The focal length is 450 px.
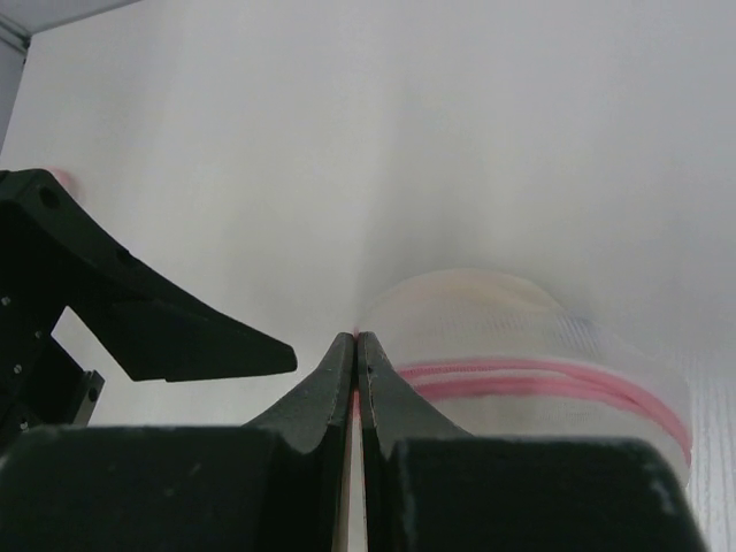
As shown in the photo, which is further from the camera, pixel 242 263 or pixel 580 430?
pixel 242 263

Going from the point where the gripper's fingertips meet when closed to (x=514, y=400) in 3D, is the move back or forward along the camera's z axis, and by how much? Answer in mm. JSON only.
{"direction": "forward", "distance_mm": 149}

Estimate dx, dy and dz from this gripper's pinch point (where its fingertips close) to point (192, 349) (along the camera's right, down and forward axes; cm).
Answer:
(-6.9, 0.9, 3.8)

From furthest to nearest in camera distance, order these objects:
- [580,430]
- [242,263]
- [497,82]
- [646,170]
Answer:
[242,263]
[497,82]
[646,170]
[580,430]

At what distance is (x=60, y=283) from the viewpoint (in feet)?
0.52

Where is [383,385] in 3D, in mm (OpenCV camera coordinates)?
(3, 23, 99)

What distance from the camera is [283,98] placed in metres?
0.45

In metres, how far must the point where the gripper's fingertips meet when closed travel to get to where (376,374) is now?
0.04

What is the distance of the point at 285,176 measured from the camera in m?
0.42

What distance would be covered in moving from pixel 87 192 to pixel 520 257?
50.7 centimetres

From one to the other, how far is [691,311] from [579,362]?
0.241 feet

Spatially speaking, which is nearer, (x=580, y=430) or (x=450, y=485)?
(x=450, y=485)

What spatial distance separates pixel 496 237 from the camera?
33.3 cm

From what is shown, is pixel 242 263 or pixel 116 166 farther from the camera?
pixel 116 166

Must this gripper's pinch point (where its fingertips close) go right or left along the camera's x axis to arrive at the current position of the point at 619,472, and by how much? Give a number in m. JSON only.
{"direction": "right", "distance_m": 0.022}

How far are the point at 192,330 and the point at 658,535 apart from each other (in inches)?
6.88

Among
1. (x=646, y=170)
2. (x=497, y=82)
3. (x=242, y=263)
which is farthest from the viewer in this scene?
(x=242, y=263)

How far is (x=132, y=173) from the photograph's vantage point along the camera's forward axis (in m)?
0.52

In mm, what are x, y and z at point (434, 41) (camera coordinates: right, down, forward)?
(58, -209, 393)

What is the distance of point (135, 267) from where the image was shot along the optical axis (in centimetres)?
16.8

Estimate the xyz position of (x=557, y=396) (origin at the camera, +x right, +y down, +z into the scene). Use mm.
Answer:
(122, 75, 290)

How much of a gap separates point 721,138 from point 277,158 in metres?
0.35

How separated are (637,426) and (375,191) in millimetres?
253

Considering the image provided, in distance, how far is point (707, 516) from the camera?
25.0cm

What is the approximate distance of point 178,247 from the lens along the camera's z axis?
459 millimetres

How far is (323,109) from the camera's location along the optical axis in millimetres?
425

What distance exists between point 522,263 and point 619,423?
119 mm
